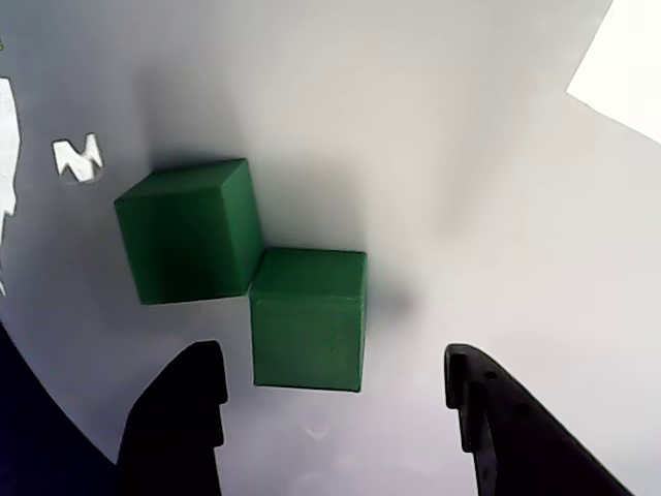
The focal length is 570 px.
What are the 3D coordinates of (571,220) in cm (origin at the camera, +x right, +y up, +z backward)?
(4.0, 0.5, -10.8)

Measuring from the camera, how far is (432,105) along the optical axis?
0.101 metres

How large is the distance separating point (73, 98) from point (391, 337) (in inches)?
3.35

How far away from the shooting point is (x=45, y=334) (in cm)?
12.1

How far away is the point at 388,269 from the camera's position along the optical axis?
0.366 feet

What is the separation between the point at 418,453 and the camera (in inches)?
5.01

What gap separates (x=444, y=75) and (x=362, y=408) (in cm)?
7.3

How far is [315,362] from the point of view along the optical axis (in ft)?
0.319

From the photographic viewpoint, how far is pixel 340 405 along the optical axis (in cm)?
12.3

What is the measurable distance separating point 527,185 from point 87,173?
91 mm

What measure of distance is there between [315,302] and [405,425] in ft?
0.154

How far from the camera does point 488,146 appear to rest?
0.103 metres

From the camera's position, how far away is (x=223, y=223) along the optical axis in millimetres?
87

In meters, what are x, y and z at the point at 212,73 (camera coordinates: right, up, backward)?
(-0.030, 0.032, -0.099)

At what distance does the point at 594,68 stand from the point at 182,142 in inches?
3.21

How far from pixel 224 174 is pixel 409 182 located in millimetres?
34

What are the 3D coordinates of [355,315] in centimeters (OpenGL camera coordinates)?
(-0.3, -1.2, -9.5)

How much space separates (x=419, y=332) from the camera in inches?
4.57
